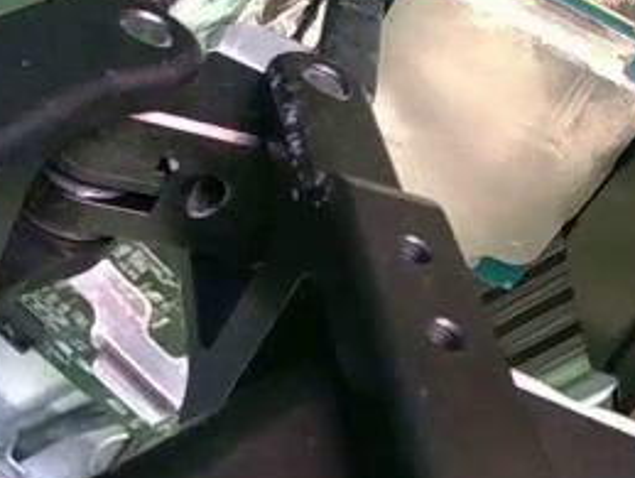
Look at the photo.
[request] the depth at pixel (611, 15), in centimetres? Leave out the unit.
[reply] 13.3
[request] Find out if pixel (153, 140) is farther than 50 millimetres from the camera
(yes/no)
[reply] Yes.
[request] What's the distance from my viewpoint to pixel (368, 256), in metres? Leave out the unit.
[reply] 0.083
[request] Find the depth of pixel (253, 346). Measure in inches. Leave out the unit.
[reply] 3.8
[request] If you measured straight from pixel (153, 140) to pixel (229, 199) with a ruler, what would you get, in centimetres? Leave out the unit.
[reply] 1.1
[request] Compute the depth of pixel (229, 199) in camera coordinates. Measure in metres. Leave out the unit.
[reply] 0.108
